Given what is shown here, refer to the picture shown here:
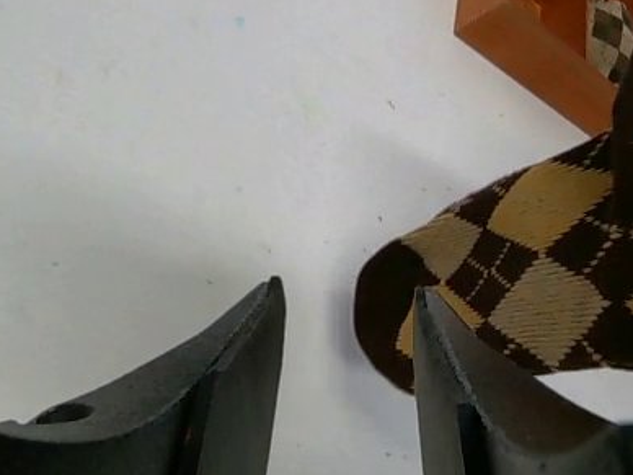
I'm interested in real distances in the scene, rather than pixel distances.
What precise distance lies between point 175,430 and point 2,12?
0.253 m

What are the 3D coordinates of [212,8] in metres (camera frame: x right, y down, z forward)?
(-0.053, -0.117, 0.329)

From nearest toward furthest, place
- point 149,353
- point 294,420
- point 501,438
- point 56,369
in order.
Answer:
point 501,438 → point 56,369 → point 149,353 → point 294,420

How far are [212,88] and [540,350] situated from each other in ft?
0.666

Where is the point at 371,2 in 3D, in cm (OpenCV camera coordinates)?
(3.5, -14.8, 39.8)

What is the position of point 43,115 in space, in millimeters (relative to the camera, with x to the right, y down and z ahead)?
(-111, -50, 269)

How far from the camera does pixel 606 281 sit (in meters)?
0.179

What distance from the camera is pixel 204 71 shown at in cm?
31.8

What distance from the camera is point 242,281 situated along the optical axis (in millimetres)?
304

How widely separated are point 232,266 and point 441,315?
19.2 cm

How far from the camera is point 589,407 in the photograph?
430 millimetres

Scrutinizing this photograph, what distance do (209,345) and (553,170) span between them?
14.9 centimetres

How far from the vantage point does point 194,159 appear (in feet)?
0.996

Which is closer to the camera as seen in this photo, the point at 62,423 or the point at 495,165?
the point at 62,423

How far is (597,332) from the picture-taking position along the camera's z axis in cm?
17.7

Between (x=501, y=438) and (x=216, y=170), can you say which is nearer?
(x=501, y=438)

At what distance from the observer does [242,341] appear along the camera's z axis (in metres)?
0.107

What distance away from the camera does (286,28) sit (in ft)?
1.159

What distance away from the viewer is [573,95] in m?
0.470

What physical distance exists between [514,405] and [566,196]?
14.0 centimetres

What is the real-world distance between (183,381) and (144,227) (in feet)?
0.664

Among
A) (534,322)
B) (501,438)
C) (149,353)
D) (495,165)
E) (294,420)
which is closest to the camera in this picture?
(501,438)

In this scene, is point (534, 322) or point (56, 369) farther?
point (56, 369)
